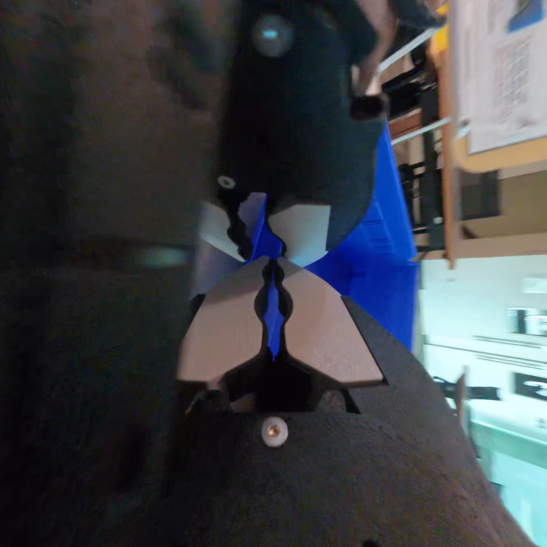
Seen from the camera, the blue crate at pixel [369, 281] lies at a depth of 38.5 centimetres.
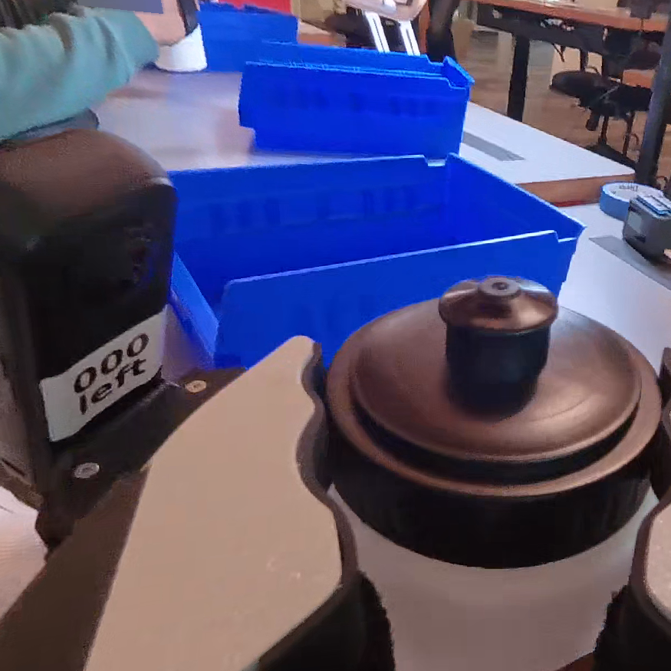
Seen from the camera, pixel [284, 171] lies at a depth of 57.7 centimetres.
